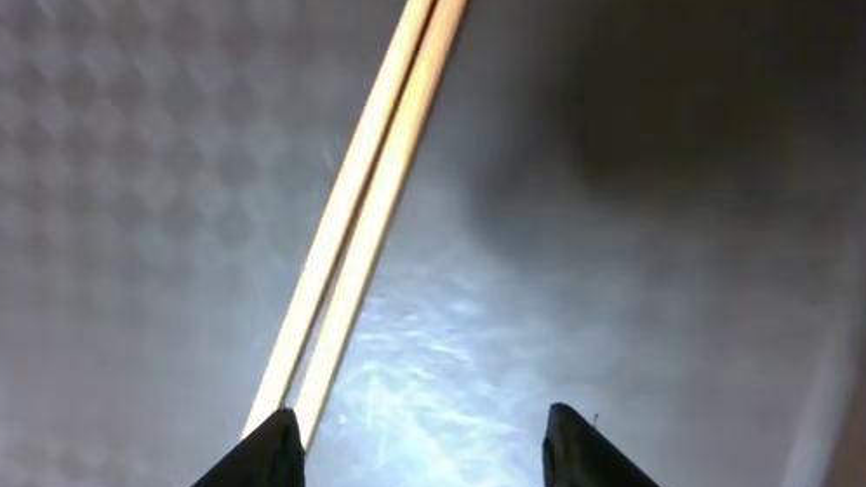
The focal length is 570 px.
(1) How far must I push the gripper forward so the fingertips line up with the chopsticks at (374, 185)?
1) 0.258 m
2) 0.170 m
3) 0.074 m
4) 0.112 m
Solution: 3) 0.074 m
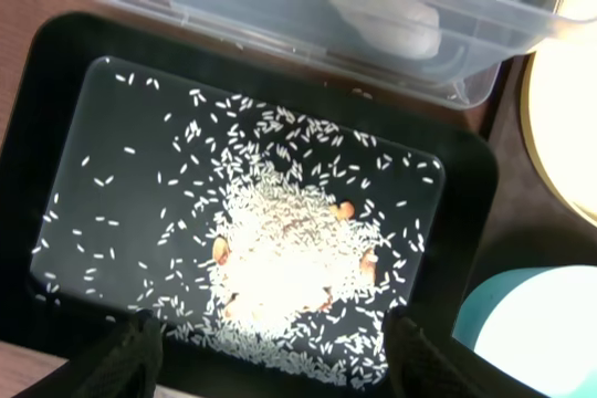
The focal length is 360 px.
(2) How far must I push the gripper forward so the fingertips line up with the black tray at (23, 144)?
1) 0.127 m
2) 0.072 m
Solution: 1) 0.127 m
